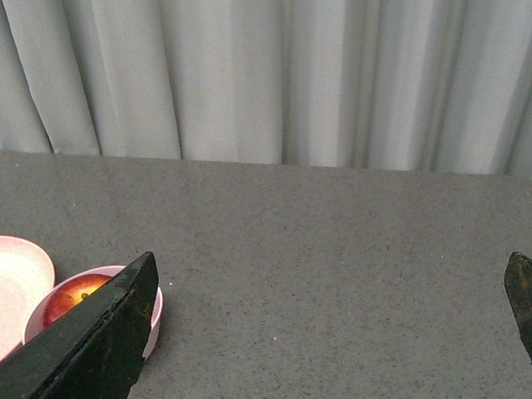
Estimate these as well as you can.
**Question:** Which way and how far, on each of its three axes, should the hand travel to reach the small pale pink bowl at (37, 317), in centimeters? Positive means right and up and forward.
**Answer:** [-23.7, -24.1, 18.7]

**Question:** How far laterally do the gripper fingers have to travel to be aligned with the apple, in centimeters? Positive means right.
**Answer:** -22.2

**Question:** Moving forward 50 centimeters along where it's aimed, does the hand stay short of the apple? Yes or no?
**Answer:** no

